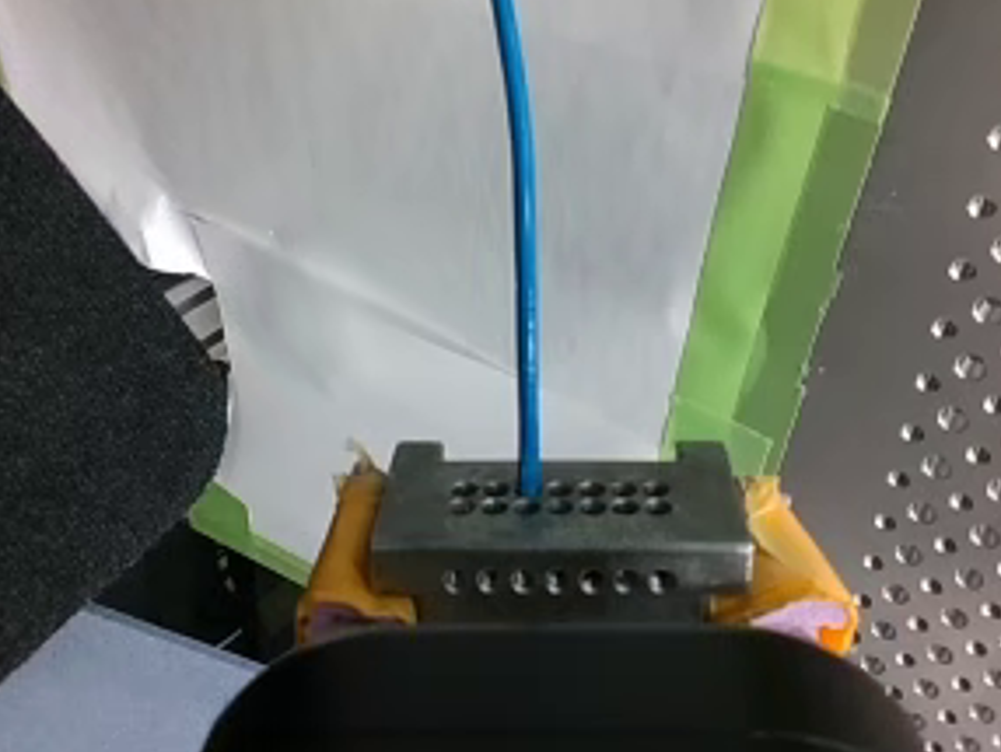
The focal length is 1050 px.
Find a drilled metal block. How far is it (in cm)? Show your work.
Position in the image: (614, 550)
Opposite edges: (376, 533), (747, 533)
Apparent span = 747 - 376 = 371 px
Physical span ≈ 4.1 cm
Distance from the camera = focal length * physical span / apparent span = 1050 * 4.1 / 371 = 11.6 cm
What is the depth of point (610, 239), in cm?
36.1
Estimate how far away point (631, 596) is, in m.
0.12
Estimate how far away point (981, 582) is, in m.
0.35
